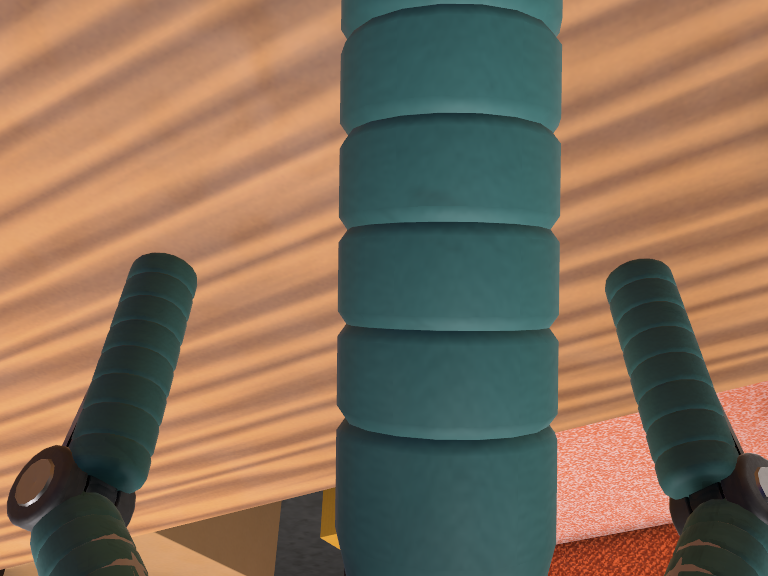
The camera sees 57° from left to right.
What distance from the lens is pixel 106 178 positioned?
10.35 inches

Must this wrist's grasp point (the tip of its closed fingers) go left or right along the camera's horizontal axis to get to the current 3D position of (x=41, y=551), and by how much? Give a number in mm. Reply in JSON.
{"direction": "left", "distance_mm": 56}

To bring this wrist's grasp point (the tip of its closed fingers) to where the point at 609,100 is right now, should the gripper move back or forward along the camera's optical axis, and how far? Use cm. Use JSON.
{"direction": "forward", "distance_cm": 10.7}

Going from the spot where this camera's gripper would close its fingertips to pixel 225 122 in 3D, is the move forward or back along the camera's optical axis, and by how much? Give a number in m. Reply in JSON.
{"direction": "forward", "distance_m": 0.114}

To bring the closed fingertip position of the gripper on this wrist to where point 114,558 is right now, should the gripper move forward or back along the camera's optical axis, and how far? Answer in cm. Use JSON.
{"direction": "back", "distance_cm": 2.6}

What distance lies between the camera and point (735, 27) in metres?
0.216

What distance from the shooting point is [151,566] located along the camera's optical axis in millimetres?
1168

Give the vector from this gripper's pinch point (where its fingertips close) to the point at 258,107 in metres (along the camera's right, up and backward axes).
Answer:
(-0.046, 0.039, -0.110)

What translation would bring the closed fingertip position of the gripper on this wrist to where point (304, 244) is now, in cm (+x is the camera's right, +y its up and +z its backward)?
(-3.7, -0.5, -16.1)

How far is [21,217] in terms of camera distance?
0.278 meters

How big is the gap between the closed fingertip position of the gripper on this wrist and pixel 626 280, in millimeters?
52

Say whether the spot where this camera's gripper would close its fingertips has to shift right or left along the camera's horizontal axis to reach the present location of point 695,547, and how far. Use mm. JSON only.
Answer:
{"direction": "right", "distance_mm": 43}

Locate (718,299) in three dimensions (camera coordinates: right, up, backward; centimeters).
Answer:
(15.0, -0.5, -31.6)

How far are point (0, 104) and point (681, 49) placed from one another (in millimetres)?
224

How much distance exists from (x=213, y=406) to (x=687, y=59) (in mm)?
286

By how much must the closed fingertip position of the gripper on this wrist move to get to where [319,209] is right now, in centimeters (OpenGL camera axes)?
(-2.9, 0.8, -14.6)

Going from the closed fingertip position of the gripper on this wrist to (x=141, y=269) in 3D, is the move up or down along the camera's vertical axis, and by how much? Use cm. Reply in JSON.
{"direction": "down", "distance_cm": 1.9}

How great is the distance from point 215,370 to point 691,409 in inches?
10.90

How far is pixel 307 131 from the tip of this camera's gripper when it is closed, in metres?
0.125

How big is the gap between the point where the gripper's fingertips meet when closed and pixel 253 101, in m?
0.125
